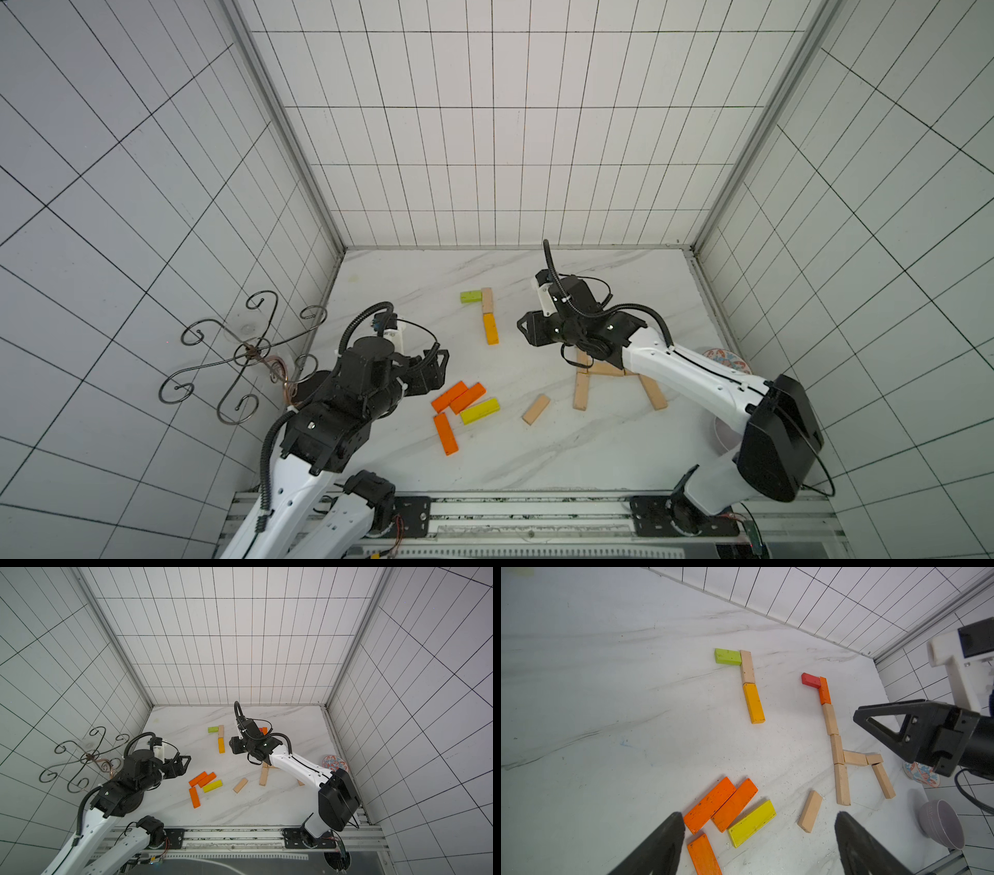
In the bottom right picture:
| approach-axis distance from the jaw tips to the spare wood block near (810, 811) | 0.18 m |
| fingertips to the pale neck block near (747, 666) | 0.37 m |
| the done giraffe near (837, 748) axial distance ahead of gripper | 0.31 m |
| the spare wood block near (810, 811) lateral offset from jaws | 0.11 m to the right |
